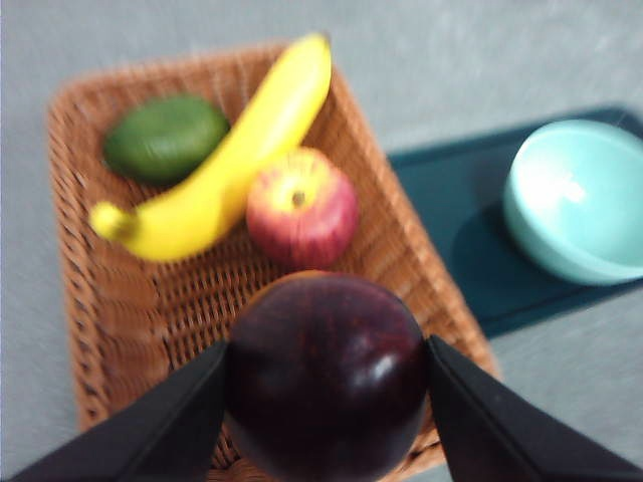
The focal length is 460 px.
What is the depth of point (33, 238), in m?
0.317
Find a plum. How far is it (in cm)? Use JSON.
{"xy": [327, 377], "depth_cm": 9.9}
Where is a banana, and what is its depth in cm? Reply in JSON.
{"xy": [232, 162], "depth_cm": 29.5}
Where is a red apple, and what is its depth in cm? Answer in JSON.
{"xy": [302, 206], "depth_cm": 26.3}
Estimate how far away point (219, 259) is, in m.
0.312
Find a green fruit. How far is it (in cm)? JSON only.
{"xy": [166, 136], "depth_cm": 29.5}
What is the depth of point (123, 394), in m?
0.226
